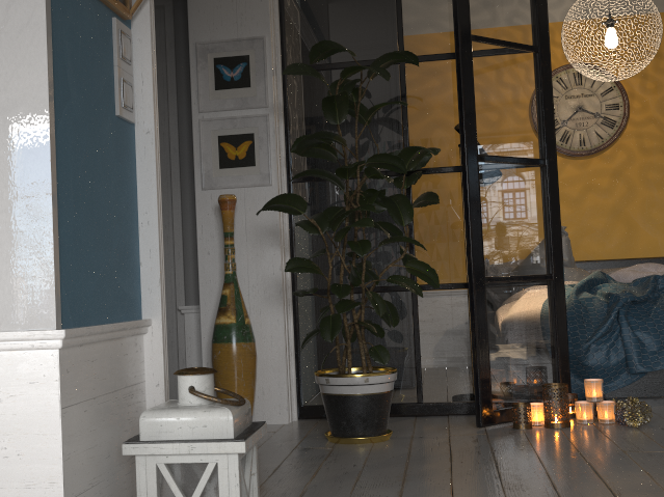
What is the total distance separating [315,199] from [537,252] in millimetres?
1123

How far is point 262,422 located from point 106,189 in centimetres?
70

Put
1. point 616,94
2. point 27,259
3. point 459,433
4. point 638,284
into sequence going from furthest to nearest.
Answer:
1. point 616,94
2. point 638,284
3. point 459,433
4. point 27,259

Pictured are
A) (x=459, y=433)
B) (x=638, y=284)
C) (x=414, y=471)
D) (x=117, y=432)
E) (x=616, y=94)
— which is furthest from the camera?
(x=616, y=94)

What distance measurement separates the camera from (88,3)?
2196mm

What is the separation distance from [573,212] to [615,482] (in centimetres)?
441

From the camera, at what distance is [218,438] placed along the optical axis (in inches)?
82.1

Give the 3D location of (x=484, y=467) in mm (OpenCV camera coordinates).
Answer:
(537, 774, 3288)

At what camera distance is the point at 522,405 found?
13.3 ft

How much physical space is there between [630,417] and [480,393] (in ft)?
2.05

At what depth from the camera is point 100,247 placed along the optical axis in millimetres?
2190

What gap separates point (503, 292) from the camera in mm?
4252

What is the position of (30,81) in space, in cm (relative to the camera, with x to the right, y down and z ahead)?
(-64, -36, 192)

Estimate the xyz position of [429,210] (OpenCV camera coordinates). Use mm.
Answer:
(485, -192, 4616)

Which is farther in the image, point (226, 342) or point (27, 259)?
point (226, 342)

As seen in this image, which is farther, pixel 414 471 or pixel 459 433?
pixel 459 433

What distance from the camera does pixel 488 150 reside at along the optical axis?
4253 mm

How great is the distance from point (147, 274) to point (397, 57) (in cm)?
201

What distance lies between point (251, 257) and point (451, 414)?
125 cm

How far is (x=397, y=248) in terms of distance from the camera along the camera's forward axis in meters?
4.63

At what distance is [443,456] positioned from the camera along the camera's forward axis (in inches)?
139

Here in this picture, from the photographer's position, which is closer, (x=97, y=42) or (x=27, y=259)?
(x=27, y=259)

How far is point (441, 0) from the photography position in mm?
4645
